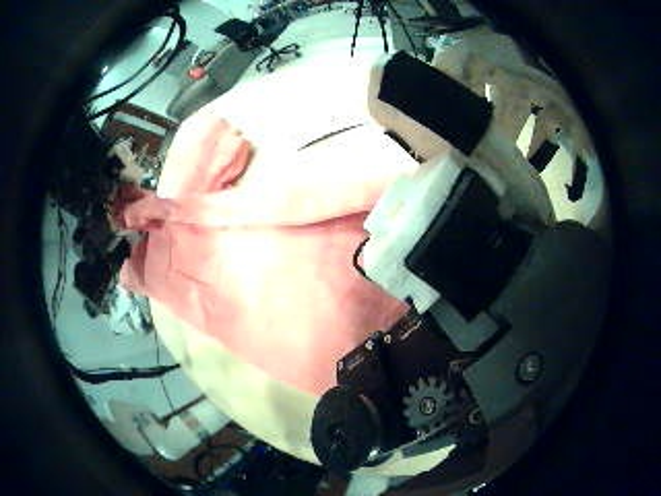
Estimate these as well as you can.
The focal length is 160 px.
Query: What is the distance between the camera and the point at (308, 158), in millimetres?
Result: The camera is 146 millimetres from the point at (308, 158).
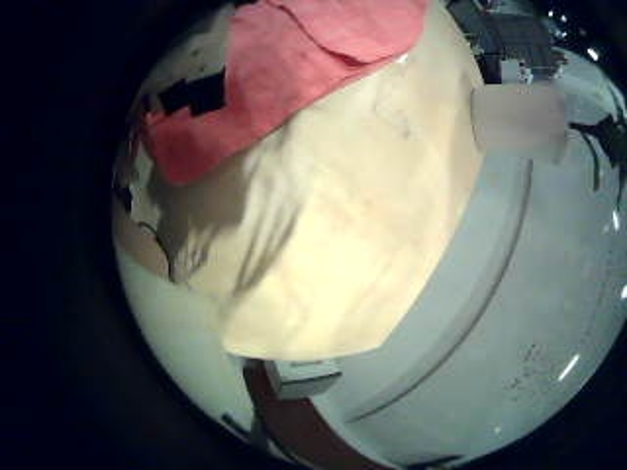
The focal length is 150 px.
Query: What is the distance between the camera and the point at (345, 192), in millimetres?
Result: The camera is 130 millimetres from the point at (345, 192).
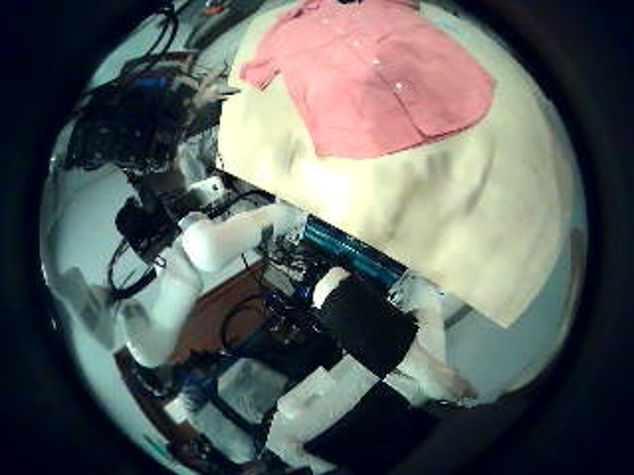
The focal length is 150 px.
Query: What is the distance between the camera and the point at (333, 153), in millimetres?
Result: The camera is 307 millimetres from the point at (333, 153).
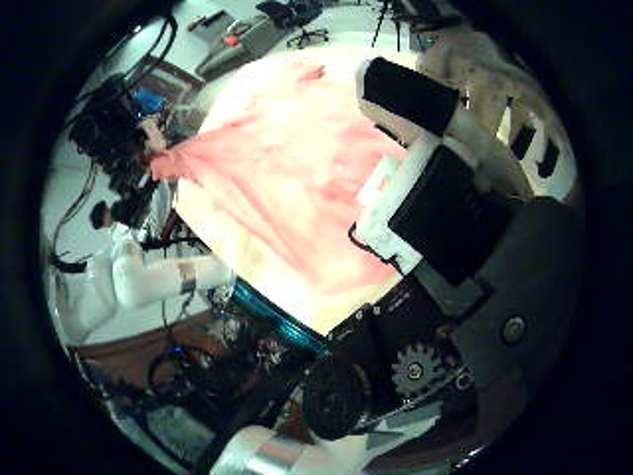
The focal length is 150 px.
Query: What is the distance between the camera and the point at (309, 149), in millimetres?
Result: The camera is 281 millimetres from the point at (309, 149).
